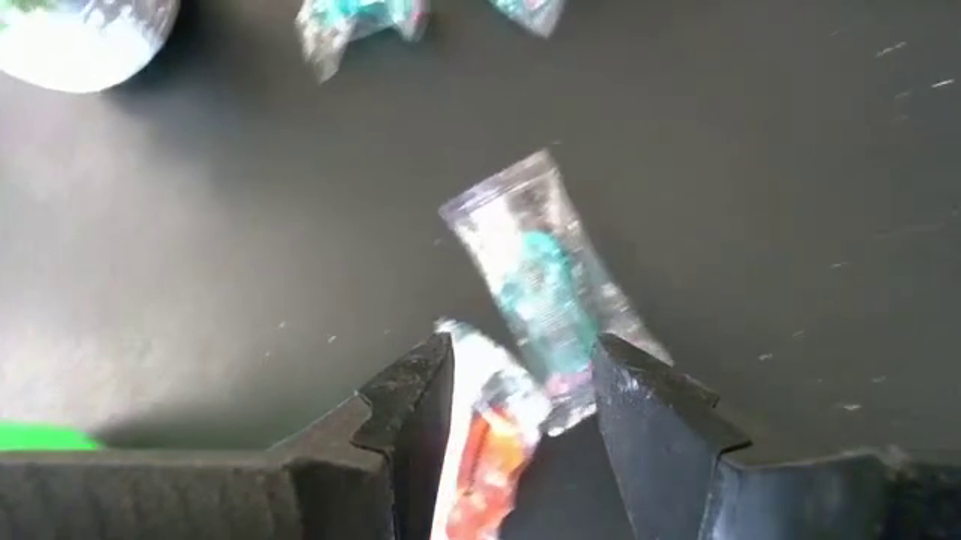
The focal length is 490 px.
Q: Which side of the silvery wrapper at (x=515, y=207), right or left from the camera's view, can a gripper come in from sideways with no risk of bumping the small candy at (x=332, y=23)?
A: right
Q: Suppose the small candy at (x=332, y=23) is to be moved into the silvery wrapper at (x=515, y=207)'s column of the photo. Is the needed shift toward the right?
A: yes
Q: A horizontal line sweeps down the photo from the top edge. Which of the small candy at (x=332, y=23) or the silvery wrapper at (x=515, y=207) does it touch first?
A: the small candy
